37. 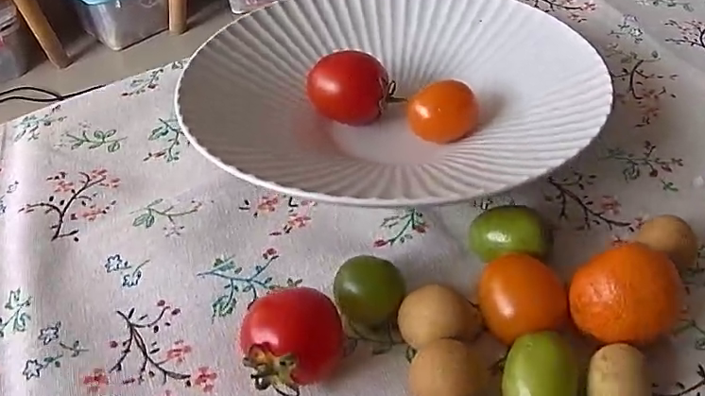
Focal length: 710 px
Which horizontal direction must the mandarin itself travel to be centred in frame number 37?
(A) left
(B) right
A
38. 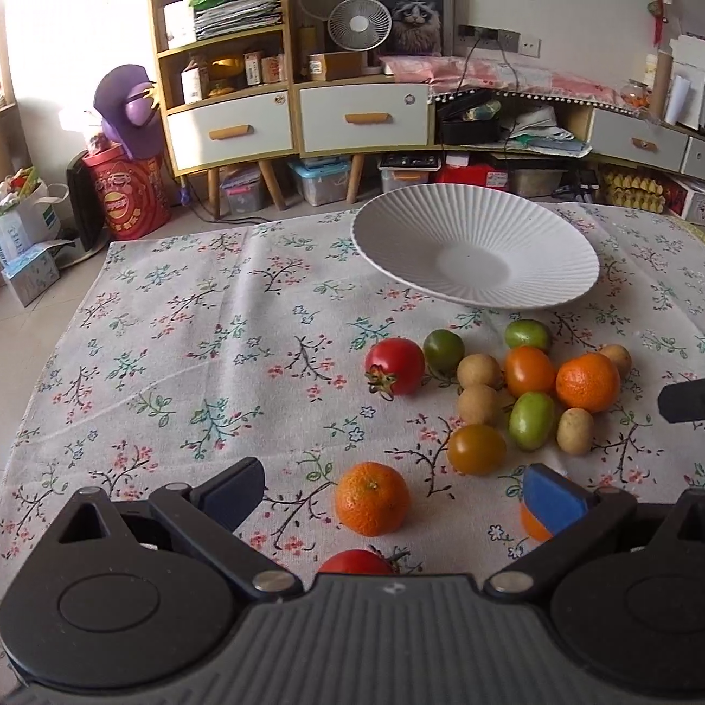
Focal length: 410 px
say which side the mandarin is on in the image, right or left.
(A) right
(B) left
A
